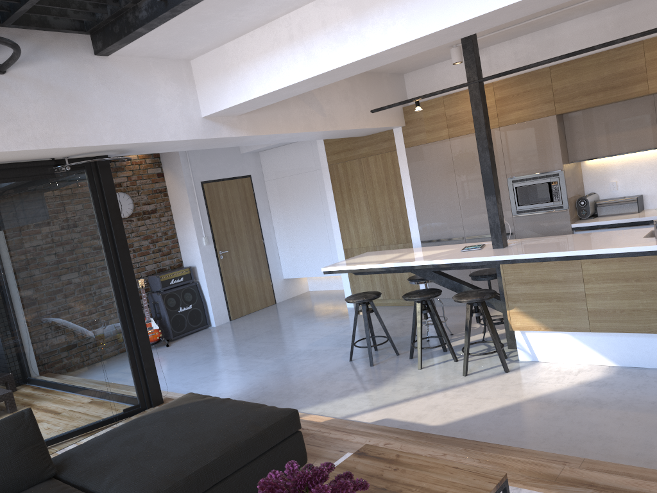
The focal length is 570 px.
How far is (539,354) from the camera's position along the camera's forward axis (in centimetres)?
459

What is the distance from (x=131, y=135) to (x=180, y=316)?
4.40 meters

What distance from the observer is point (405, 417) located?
13.2ft

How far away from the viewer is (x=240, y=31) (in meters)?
4.00

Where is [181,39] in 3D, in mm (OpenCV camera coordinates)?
(-1014, -1486, 3919)

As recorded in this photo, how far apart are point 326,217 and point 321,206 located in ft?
0.66

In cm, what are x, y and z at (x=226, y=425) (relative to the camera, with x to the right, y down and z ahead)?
(-53, 88, 294)

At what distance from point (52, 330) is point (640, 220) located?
207 inches

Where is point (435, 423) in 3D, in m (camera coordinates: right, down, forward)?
(0.72, 1.14, 3.83)

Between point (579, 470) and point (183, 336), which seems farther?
point (183, 336)

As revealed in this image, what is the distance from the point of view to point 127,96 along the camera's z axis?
4064mm

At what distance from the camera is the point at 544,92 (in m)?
5.75

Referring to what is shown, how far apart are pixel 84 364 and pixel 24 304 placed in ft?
2.06

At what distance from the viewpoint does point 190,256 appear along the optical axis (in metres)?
8.41

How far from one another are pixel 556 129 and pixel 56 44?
15.0 ft

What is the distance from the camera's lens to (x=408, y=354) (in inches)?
214

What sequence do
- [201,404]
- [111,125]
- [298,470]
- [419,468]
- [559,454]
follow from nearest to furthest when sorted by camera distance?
[298,470] < [419,468] < [559,454] < [201,404] < [111,125]

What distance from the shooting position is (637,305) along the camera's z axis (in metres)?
3.97

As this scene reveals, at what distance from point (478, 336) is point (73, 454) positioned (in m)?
3.82

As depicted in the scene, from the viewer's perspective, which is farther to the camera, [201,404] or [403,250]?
[403,250]

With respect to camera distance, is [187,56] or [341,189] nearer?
[187,56]

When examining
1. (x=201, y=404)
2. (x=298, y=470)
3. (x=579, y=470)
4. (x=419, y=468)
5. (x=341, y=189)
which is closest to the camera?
(x=298, y=470)

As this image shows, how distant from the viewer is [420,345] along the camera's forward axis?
4.96 m
